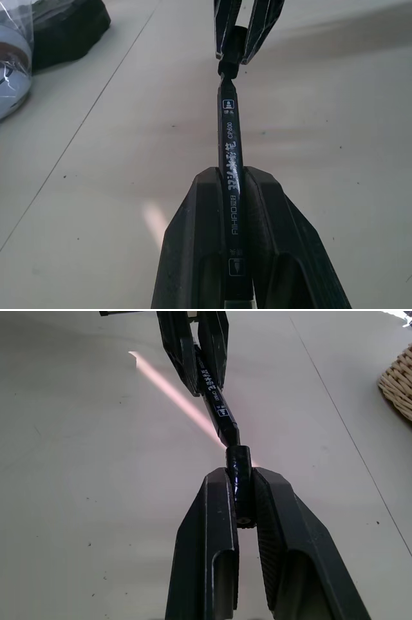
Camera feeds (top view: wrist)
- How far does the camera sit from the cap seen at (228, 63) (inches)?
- ~4.7 in
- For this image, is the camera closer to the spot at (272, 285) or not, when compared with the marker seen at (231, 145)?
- Yes
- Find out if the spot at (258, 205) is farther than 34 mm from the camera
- Yes
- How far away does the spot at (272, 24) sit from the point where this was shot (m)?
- ~0.122 m
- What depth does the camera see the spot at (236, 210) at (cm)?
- ~8.2 cm
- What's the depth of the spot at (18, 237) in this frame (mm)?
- ~199 mm
